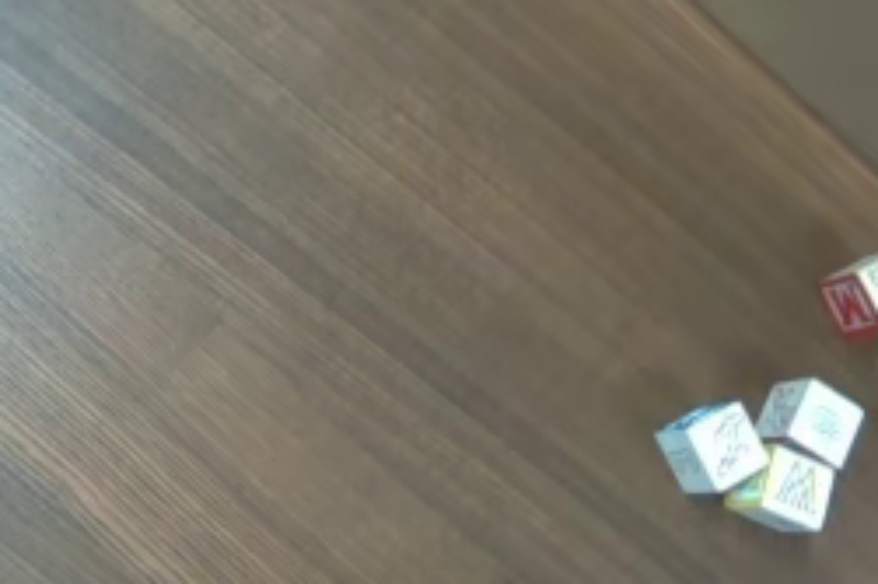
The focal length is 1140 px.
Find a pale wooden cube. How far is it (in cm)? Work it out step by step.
Position in the image: (813, 414)
Opposite edges: (768, 399), (851, 436)
Apparent size = √((851 - 768)² + (436 - 399)²) = 91 px
Real size ≈ 3.9 cm
Distance from the camera = focal length · real size / apparent size = 1140 · 3.9 / 91 = 48.9 cm
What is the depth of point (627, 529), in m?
0.503
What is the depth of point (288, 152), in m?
0.510
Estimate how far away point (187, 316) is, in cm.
48.4
